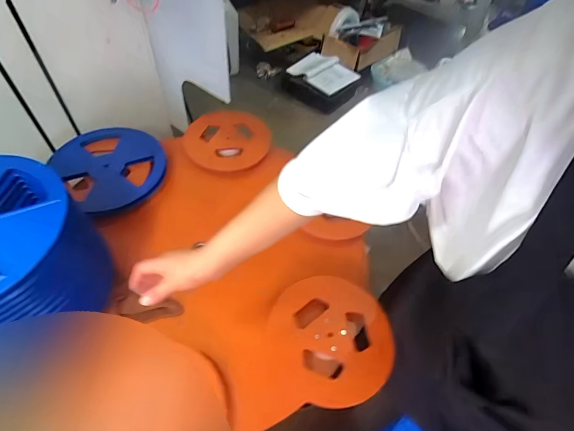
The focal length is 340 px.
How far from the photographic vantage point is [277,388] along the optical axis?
684mm

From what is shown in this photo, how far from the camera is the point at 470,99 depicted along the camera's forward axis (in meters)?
0.229

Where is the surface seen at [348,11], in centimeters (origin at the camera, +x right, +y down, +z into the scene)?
(37.7, -125.2, 210.8)

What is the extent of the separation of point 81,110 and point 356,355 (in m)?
1.282

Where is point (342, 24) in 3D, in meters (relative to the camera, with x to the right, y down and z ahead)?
(0.327, -1.122, 2.019)

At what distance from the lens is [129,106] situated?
1.310 meters

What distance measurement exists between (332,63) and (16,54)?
1.648 metres

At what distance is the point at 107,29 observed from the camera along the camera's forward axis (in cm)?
103.1

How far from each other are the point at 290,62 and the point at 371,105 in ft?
7.117

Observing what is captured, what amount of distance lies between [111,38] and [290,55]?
144.0 centimetres

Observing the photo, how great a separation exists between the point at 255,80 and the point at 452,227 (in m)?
2.067

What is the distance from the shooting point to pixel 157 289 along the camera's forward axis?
482 mm

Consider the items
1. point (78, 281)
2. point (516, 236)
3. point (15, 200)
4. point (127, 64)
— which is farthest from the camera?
point (127, 64)

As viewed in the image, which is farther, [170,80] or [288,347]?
[170,80]

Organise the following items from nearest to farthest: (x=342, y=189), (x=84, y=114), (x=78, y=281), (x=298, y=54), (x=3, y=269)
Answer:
(x=342, y=189) < (x=3, y=269) < (x=78, y=281) < (x=84, y=114) < (x=298, y=54)

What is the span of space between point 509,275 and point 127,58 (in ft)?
4.101

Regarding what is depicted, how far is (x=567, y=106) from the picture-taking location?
0.643 feet

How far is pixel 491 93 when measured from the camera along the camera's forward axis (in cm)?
21.6

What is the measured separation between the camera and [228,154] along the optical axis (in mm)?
1084

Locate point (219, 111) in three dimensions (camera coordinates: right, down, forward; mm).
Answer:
(-238, -365, 1199)

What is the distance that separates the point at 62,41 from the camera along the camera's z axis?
1067mm

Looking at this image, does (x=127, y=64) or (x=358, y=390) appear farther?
(x=127, y=64)

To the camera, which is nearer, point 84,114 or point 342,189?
point 342,189
